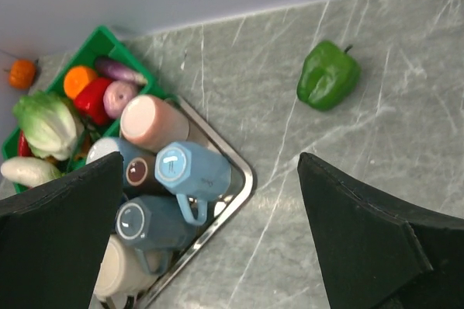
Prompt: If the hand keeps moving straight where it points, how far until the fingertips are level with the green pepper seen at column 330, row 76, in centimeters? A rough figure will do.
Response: Something like 22 centimeters.

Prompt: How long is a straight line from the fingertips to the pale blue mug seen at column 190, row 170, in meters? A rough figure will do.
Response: Distance is 0.26 meters.

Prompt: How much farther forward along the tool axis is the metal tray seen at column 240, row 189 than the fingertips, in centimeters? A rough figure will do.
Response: Around 14 centimeters to go.

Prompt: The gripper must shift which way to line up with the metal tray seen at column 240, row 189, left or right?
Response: The metal tray seen at column 240, row 189? right.

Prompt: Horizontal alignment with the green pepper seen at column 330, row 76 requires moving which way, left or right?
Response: right

